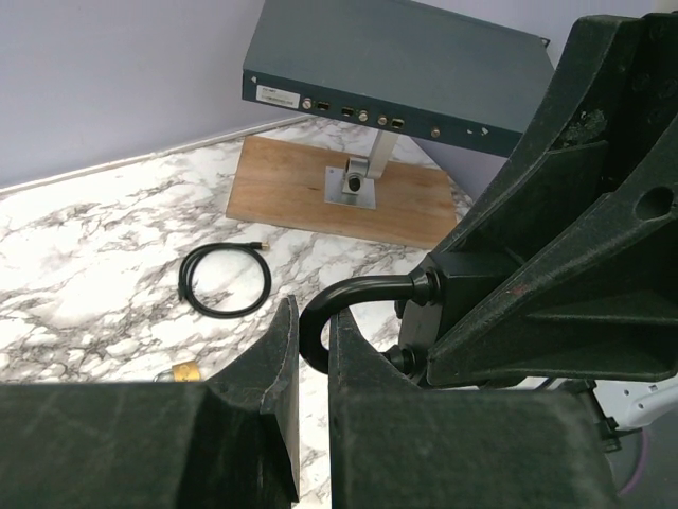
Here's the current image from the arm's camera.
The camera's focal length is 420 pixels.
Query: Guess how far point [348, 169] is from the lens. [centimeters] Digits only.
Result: 77.1
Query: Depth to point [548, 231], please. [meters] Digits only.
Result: 0.156
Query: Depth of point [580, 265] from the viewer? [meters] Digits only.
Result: 0.113
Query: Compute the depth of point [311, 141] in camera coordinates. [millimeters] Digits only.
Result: 895
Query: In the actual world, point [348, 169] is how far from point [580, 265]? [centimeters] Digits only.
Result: 68.1
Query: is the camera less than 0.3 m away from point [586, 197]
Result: Yep.
